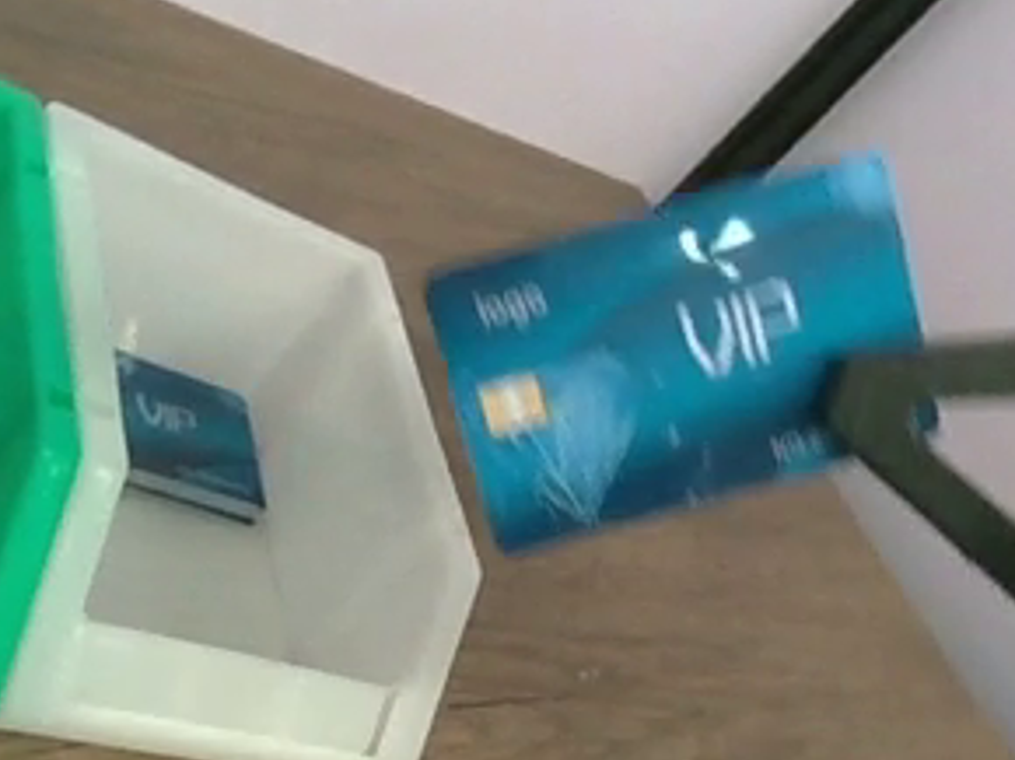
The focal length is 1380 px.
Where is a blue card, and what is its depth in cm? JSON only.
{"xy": [642, 362], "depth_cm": 24.4}
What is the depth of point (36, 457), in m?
0.30
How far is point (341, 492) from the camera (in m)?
0.43
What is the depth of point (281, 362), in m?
0.48
